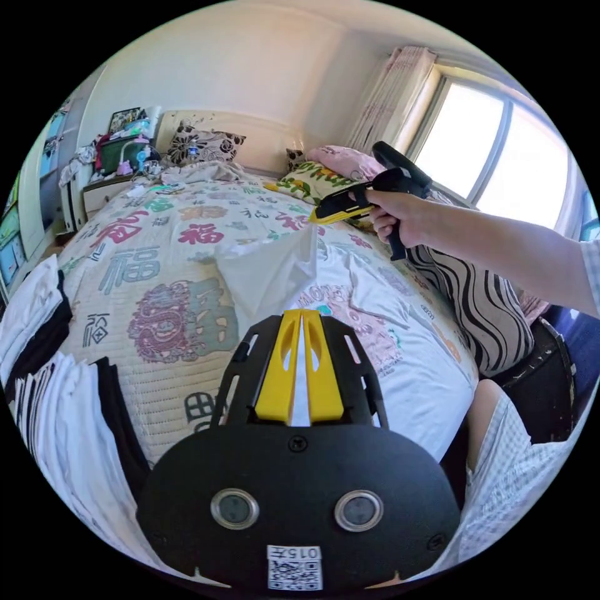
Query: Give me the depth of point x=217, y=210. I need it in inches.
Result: 20.7 inches
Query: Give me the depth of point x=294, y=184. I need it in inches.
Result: 39.9 inches
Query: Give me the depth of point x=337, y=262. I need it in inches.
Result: 19.7 inches
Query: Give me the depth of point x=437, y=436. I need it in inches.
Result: 8.4 inches
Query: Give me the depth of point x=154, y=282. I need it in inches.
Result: 10.0 inches
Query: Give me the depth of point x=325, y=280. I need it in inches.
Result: 16.2 inches
